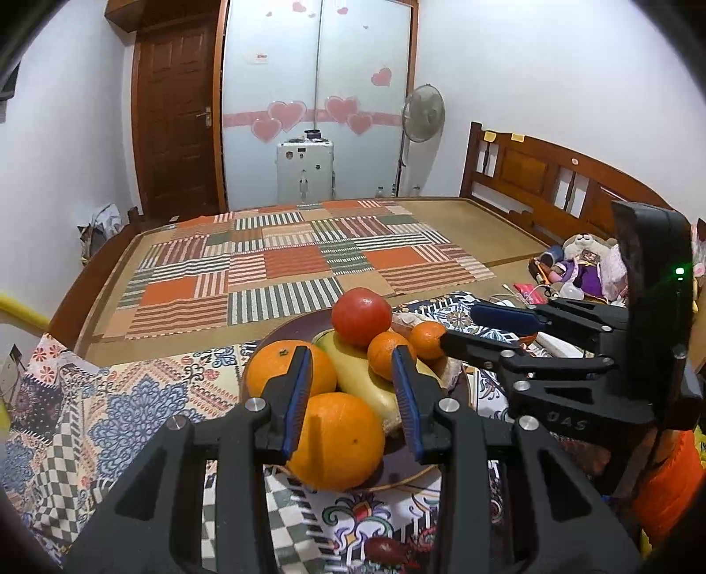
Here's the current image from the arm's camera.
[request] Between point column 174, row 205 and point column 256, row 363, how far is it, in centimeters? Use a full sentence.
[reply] distance from point column 256, row 363 to point column 174, row 205 is roughly 269.0 centimeters
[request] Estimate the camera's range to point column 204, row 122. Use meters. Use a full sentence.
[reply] The camera sees point column 204, row 122 at a depth of 1.834 meters.
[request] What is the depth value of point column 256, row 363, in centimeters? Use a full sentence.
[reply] The depth of point column 256, row 363 is 18.1 centimeters.
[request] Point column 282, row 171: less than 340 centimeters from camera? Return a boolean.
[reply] True
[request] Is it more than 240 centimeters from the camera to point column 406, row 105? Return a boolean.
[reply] False
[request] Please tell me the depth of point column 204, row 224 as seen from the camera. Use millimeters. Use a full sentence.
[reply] Point column 204, row 224 lies at roughly 1037 millimeters from the camera.
